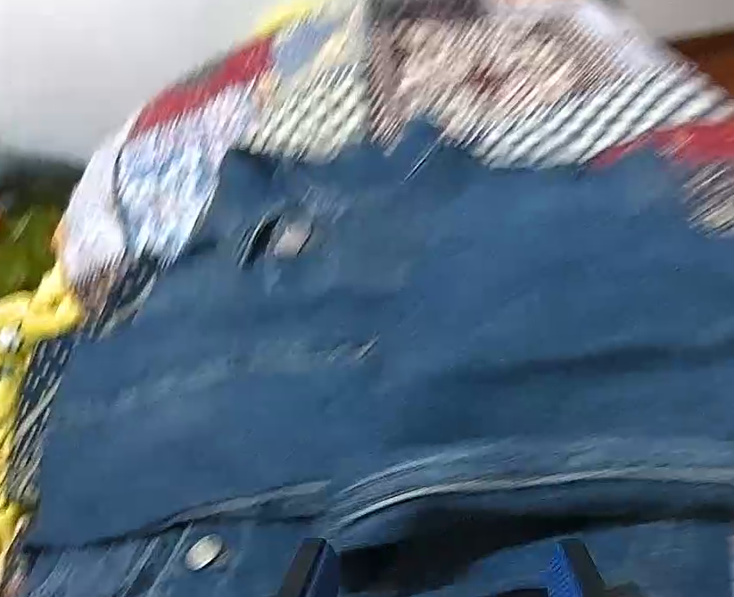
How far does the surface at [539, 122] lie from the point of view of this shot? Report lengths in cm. ~40.2 centimeters.
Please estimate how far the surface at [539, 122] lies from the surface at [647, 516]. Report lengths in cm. ~33.2 centimeters.
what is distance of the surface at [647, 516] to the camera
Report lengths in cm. ~14.8 centimeters.
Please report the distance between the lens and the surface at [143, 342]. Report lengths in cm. ~39.9 centimeters.
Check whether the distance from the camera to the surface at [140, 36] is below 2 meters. Yes.
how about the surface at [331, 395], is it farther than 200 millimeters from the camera Yes.
